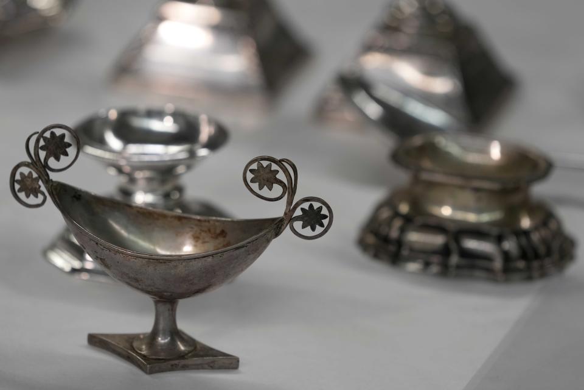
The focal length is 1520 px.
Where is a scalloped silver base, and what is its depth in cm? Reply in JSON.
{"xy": [466, 245], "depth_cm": 62.3}
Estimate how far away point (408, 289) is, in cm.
61.6
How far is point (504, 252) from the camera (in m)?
0.622
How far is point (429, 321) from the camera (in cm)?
58.6
